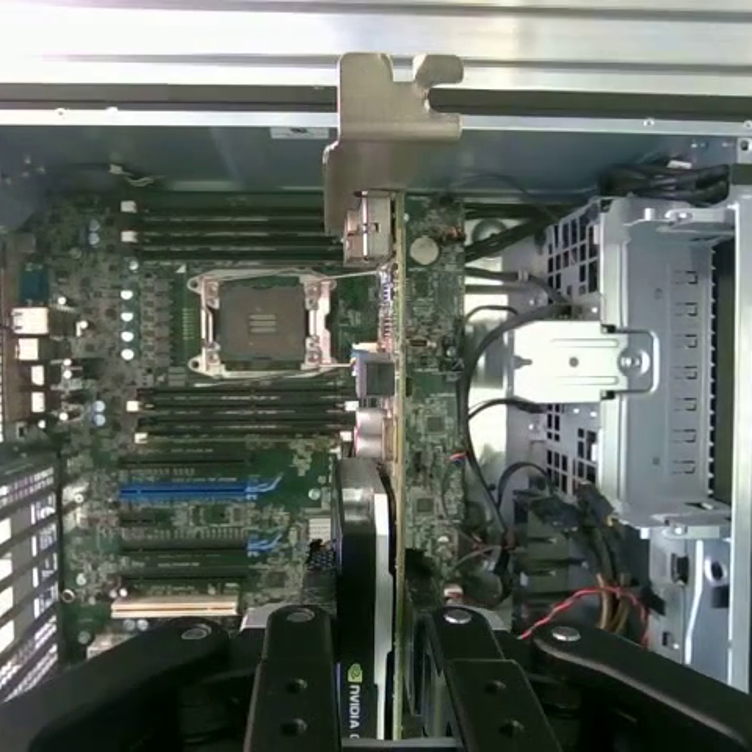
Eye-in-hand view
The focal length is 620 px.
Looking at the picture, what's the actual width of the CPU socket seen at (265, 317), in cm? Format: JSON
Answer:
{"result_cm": 8.7}
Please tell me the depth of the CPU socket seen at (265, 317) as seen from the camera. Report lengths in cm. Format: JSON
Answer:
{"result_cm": 42.9}
